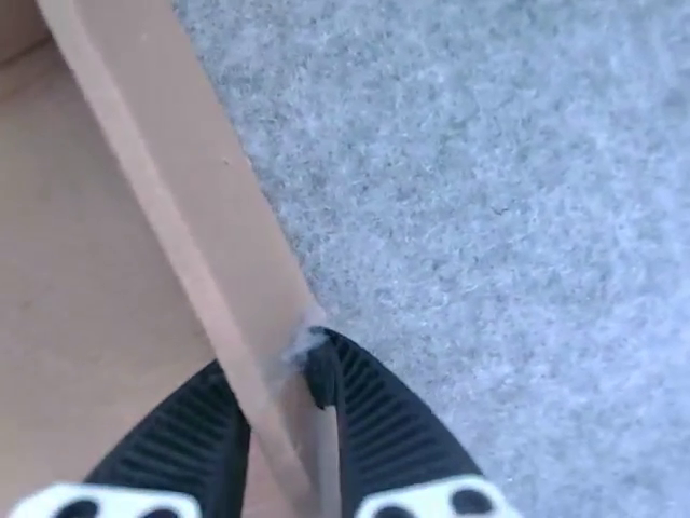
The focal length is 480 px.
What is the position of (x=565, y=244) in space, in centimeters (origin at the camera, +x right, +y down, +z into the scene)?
(6.4, -0.5, 14.7)

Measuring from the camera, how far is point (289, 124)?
15.7cm

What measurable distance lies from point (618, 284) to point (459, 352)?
51 millimetres

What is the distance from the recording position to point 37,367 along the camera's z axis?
153mm

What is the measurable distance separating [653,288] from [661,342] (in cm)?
1.7

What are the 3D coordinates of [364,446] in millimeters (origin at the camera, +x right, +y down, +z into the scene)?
(2, 31, 82)

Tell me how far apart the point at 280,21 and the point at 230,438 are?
127 mm

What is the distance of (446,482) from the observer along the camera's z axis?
7.3cm

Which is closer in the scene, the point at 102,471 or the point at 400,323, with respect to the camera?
the point at 102,471

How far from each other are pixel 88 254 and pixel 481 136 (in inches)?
4.84

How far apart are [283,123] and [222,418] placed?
3.99 inches

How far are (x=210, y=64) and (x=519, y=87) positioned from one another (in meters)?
0.098

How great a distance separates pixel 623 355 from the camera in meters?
0.148

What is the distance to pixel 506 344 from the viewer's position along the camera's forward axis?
6.04 inches

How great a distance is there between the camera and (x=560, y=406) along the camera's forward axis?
0.152 metres

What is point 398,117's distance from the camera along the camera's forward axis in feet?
0.495

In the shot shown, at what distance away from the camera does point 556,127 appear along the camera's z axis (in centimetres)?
14.4

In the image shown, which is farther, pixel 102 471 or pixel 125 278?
pixel 125 278

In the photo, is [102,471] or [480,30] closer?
[102,471]

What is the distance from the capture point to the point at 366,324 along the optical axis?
6.31 inches

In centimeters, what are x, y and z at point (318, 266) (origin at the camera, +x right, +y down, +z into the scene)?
(-1.1, 0.2, 16.1)
